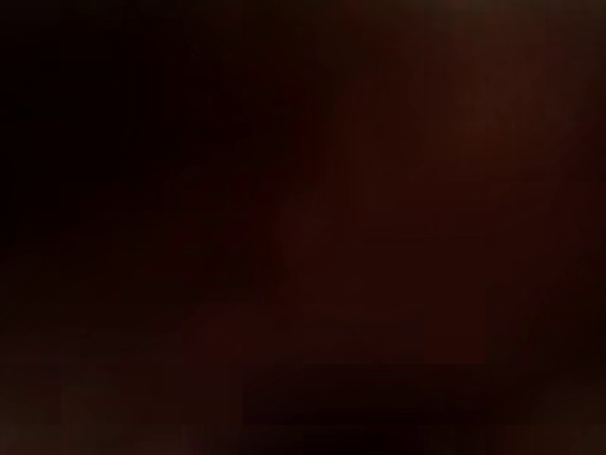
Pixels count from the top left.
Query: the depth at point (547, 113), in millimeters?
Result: 45 millimeters
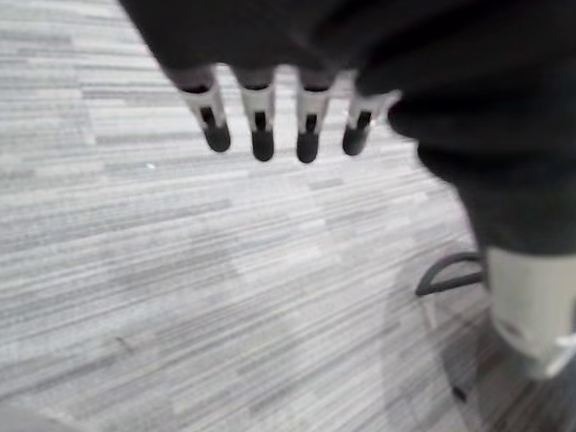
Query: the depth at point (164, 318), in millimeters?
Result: 456 millimeters
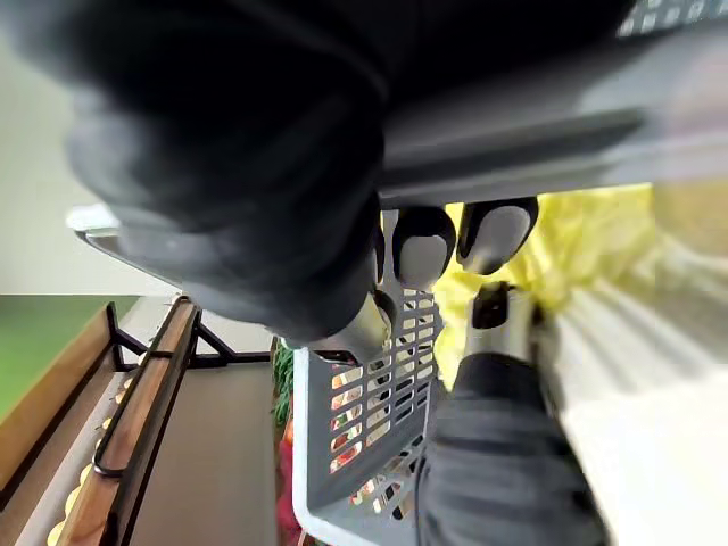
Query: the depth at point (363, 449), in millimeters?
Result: 296 millimeters
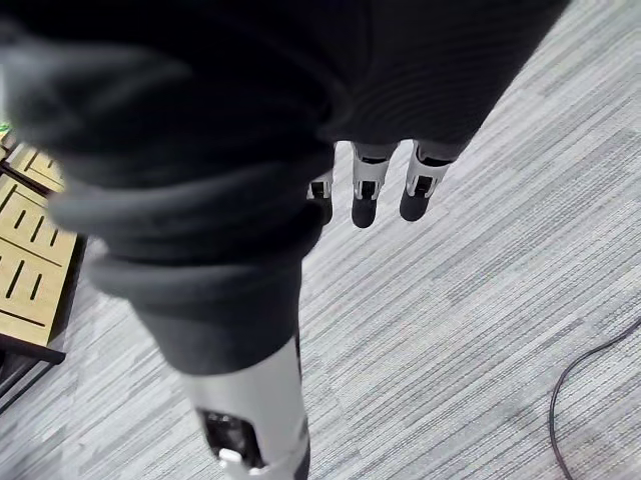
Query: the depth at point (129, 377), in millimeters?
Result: 939 millimeters
